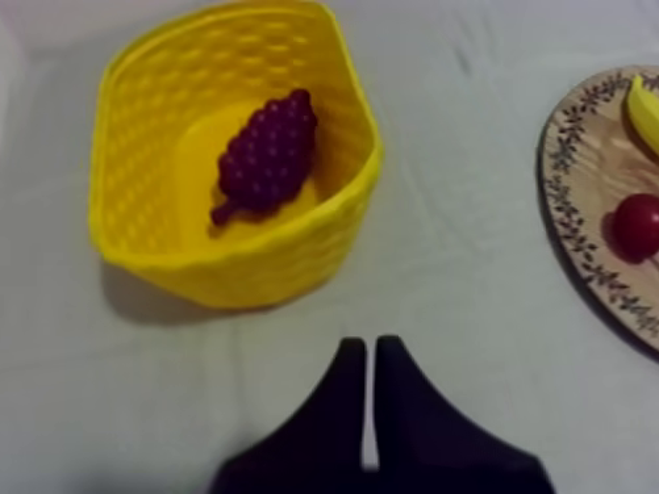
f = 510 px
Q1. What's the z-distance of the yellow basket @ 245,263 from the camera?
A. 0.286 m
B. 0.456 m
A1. A.

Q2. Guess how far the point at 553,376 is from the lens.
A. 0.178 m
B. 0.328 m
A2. B.

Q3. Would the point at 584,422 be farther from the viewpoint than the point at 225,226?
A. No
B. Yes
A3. A.

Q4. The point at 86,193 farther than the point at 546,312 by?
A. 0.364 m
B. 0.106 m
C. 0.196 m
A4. B.

